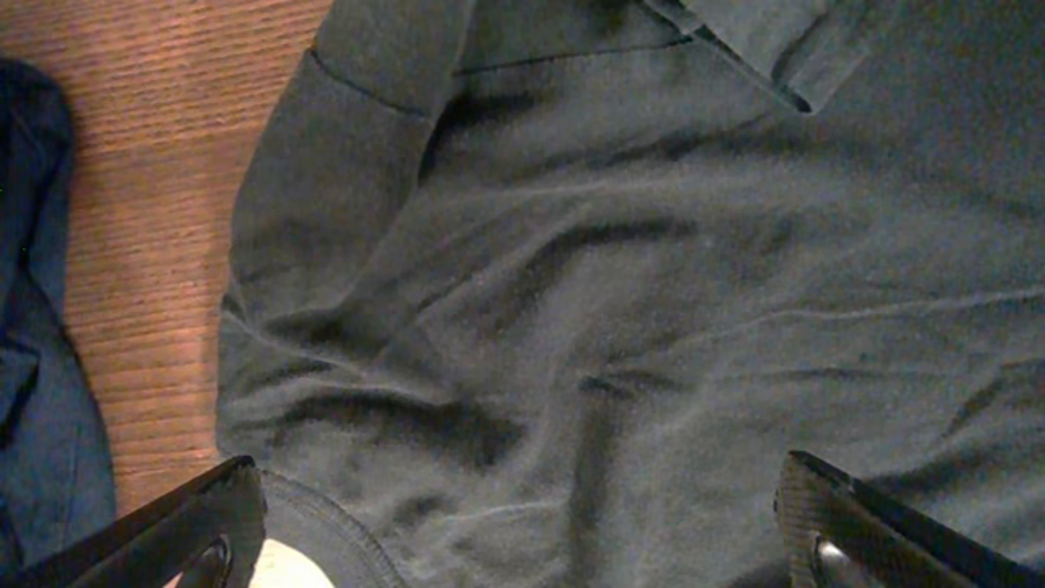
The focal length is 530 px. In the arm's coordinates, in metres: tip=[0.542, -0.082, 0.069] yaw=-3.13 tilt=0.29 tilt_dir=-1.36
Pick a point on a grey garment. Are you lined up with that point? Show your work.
Grey garment: at (608, 280)
Where the gripper would land: (535, 361)
Gap right in the image ≈ 0.022 m
Gap up in the image ≈ 0.027 m
Image right, in the arm's axes = (cos(yaw), sin(yaw)) = (cos(-3.13), sin(-3.13)) = (-1.000, -0.012)
Image up, in the arm's axes = (-sin(yaw), cos(yaw)) = (0.012, -1.000)
Move = gap right × image right + gap up × image up = 0.022 × (-1.000, -0.012) + 0.027 × (0.012, -1.000) = (-0.022, -0.027) m
New position = tip + move = (0.542, -0.082) + (-0.022, -0.027) = (0.520, -0.109) m
Distance to move = √((-0.022)² + (-0.027)²) = 0.035 m
Lined up (within 0.02 m)? 0.035 ≥ 0.02, so no
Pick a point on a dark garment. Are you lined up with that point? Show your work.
Dark garment: at (56, 466)
Where the gripper would land: (535, 361)
Gap right in the image ≈ -0.152 m
Gap up in the image ≈ -0.034 m
Image right, in the arm's axes = (cos(yaw), sin(yaw)) = (cos(-3.13), sin(-3.13)) = (-1.000, -0.012)
Image up, in the arm's axes = (-sin(yaw), cos(yaw)) = (0.012, -1.000)
Move = gap right × image right + gap up × image up = -0.152 × (-1.000, -0.012) + (-0.034) × (0.012, -1.000) = (0.152, 0.036) m
New position = tip + move = (0.542, -0.082) + (0.152, 0.036) = (0.694, -0.046) m
Distance to move = √(0.152² + 0.036²) = 0.156 m
Lined up (within 0.02 m)? 0.156 ≥ 0.02, so no
